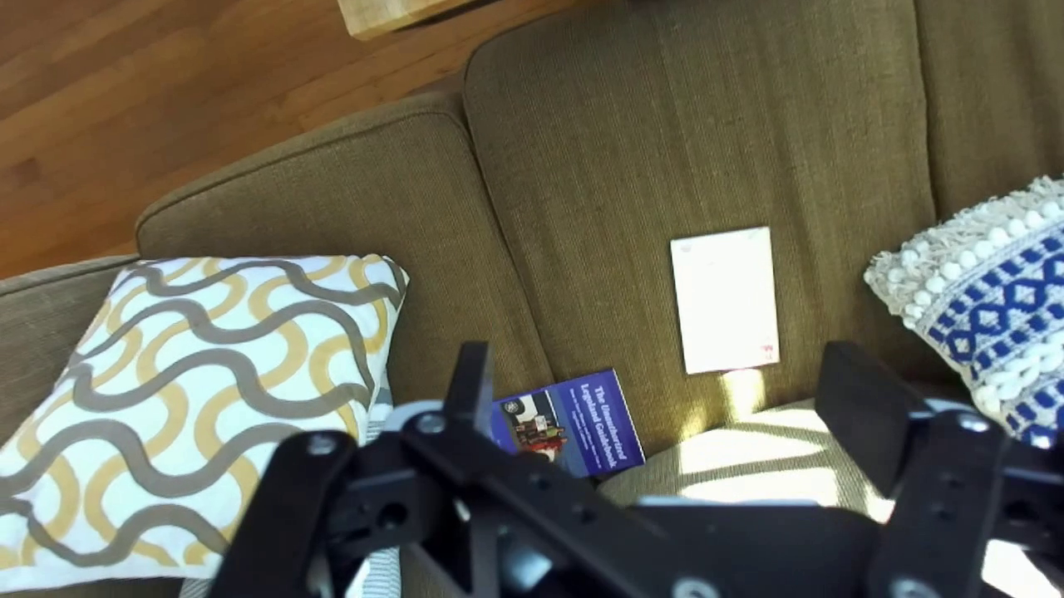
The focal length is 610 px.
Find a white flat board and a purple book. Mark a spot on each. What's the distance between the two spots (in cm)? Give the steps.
White flat board: at (726, 300), depth ≈ 80.9 cm
Purple book: at (573, 423), depth ≈ 88.9 cm
Offset in the image plane ≈ 26.7 cm
Depth offset = 88.9 - 80.9 = 8.0 cm
Total distance = √(offset in the image plane² + depth offset²) = √(26.7² + 8.0²) = 27.9 cm
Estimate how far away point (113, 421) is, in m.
0.653
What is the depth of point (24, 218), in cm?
158.8
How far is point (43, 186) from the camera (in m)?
1.555
